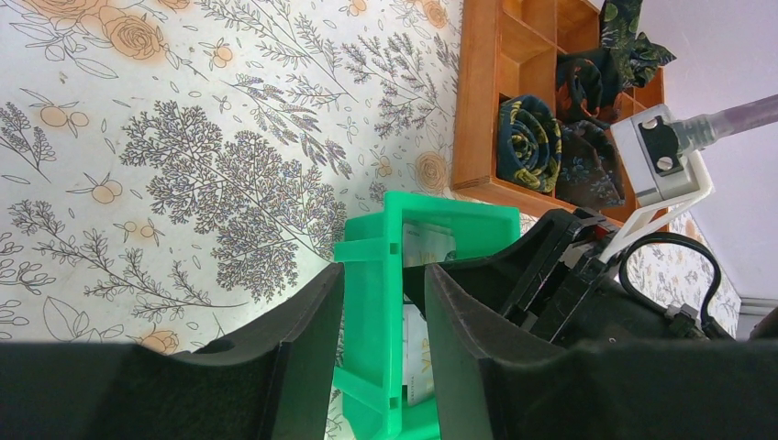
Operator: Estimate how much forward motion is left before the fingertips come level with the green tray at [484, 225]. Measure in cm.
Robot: 11.1 cm
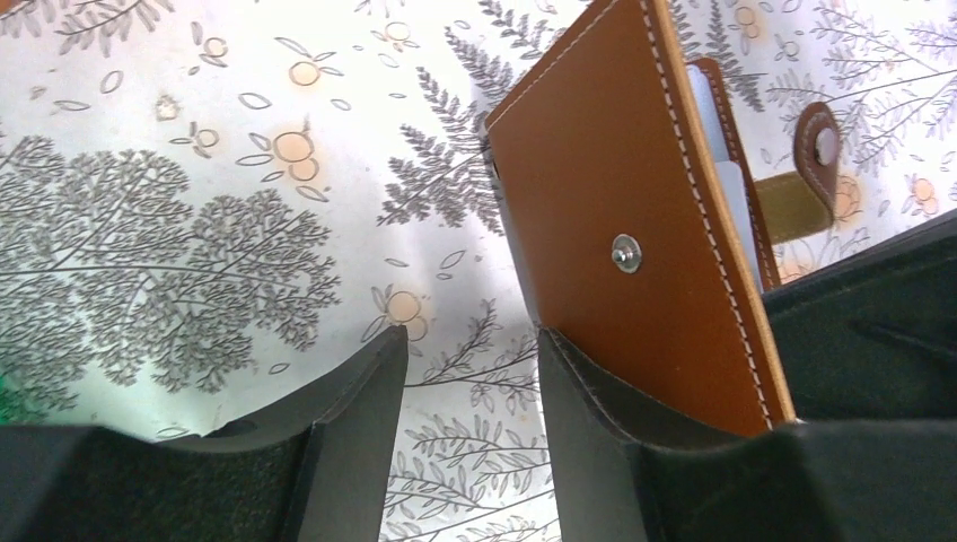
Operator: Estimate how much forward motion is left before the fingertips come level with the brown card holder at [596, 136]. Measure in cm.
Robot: 1.1 cm
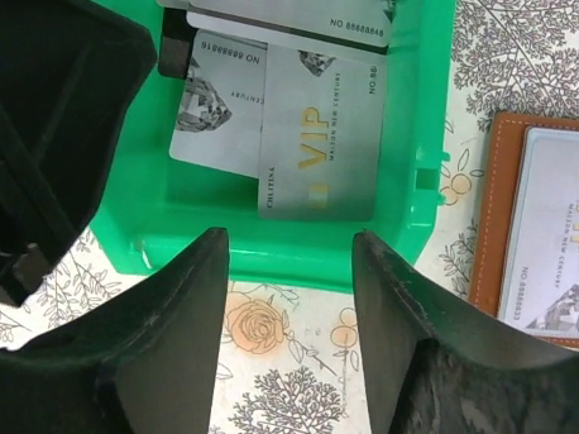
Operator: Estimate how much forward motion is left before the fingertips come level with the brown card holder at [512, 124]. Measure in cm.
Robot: 9.0 cm
